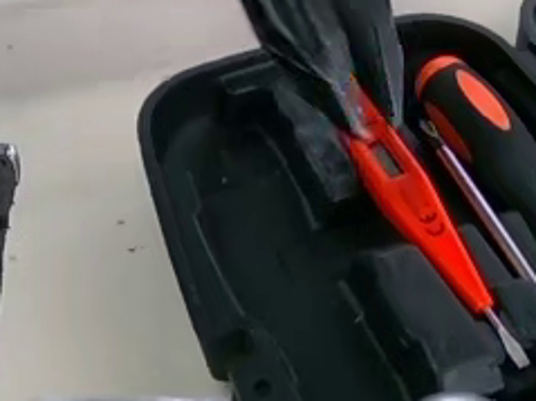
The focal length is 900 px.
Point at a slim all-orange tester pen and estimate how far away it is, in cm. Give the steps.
Location: (418, 202)
Edge pixels: (361, 132), (527, 363)
Size in pixels = √((527 - 361)² + (363 - 132)²) = 284 px
Real size ≈ 8.3 cm
Depth = focal length · real size / size in pixels = 900 · 8.3 / 284 = 26.3 cm
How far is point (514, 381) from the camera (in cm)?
23.6
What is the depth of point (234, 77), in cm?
30.3
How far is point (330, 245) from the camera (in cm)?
27.9
